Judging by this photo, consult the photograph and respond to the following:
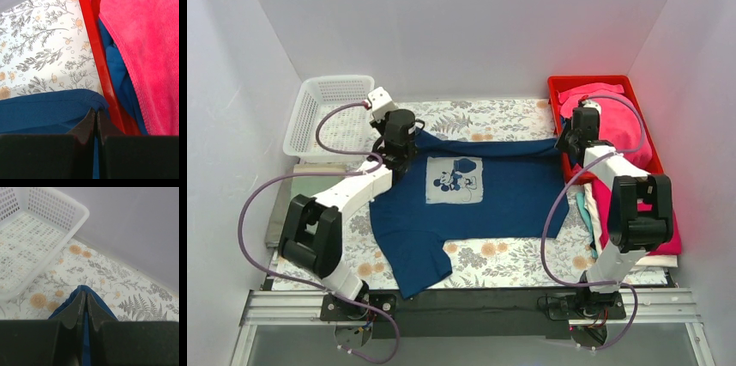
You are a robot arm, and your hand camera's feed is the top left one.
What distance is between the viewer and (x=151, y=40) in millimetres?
170

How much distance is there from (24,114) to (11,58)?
0.18 metres

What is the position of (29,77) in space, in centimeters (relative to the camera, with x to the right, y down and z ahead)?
(-12.2, -2.5, 30.4)

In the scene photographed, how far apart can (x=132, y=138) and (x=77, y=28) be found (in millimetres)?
281

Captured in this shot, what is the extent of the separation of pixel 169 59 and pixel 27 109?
18.5 centimetres

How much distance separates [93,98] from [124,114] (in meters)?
0.06

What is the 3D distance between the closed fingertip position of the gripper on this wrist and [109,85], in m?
0.04

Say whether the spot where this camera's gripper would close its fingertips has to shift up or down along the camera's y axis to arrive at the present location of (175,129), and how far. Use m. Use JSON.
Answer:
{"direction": "down", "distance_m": 0.022}

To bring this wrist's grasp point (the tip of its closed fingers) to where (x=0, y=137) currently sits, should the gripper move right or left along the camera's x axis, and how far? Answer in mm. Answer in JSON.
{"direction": "left", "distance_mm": 28}

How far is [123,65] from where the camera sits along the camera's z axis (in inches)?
6.35

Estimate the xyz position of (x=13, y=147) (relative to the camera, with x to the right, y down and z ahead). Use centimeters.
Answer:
(-1.7, 1.3, 3.3)

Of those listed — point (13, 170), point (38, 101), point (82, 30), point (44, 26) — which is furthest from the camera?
point (44, 26)

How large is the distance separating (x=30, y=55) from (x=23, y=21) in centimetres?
7.9

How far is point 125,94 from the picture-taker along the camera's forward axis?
0.18 m

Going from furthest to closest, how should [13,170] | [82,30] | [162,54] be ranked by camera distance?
[82,30]
[162,54]
[13,170]

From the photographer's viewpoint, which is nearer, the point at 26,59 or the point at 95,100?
the point at 95,100

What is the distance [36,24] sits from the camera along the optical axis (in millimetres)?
308

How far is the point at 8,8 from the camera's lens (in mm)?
332

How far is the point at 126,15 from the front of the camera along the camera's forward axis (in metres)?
0.17

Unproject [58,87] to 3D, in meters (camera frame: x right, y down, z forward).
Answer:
(-0.058, -0.005, 0.283)

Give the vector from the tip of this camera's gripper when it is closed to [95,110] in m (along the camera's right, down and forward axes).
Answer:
(-0.002, -0.002, -0.015)

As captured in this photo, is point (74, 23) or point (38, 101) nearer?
point (38, 101)

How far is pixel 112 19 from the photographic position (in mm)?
177

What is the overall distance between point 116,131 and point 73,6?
27.8cm

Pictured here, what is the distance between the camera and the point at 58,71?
0.29 m

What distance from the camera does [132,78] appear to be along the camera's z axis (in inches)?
6.00

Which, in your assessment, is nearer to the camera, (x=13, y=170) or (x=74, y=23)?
(x=13, y=170)
